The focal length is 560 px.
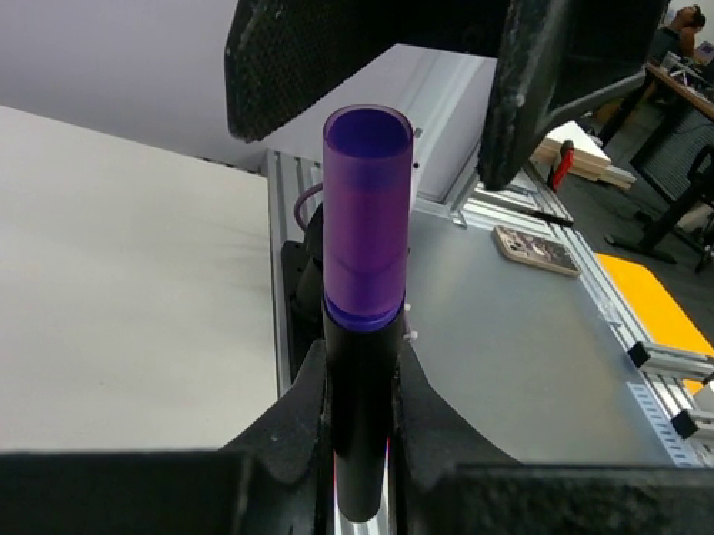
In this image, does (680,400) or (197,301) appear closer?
(197,301)

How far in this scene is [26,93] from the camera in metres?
0.68

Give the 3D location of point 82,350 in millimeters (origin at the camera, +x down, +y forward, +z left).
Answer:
(65, 437, 214)

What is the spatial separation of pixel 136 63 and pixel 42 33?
0.10 meters

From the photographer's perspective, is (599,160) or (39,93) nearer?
(39,93)

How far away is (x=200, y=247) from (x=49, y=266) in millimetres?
144

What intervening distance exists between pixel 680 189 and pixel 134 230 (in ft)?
14.37

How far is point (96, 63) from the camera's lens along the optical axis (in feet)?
2.20

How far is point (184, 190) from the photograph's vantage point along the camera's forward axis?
0.65 metres

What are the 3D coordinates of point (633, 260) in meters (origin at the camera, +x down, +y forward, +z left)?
(-0.043, 3.359, -1.684)

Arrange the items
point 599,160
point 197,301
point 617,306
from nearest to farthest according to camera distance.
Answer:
point 197,301, point 617,306, point 599,160

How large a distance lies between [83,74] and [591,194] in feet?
12.74

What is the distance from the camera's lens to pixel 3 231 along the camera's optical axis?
49.4 cm

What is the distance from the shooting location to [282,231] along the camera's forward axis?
65.8 cm

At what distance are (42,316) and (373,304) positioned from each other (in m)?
0.43

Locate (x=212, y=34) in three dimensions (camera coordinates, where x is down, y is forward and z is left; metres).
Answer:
(-0.275, 0.670, 0.171)

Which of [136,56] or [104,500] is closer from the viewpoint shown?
[104,500]

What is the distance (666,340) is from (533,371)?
1264 millimetres

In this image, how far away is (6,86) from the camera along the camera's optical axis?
0.67 m

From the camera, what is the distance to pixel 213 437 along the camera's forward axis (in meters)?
0.43

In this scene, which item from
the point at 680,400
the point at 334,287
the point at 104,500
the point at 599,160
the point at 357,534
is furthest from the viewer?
the point at 599,160

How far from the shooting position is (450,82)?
47.4 centimetres

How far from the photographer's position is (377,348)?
0.365ft
